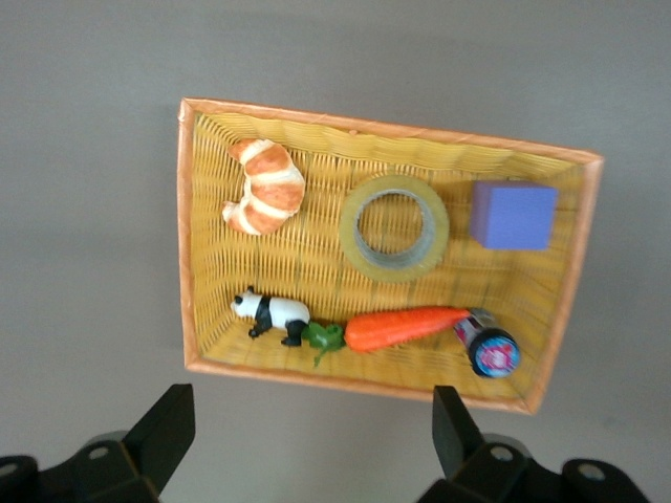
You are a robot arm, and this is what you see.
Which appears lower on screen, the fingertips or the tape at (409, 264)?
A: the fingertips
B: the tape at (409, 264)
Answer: A
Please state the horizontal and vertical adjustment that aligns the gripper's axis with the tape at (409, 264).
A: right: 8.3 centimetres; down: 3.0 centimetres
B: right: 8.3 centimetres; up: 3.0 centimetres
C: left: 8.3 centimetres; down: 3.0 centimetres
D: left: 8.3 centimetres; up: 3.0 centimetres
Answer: B
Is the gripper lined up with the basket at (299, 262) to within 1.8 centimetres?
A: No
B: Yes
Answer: A
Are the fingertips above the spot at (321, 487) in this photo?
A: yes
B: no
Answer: A
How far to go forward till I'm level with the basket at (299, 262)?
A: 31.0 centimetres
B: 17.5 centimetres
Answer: A
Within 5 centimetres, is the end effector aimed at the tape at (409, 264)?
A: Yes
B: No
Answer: B
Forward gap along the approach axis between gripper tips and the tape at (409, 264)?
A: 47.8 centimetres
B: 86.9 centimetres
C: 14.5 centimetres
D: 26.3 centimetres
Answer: D
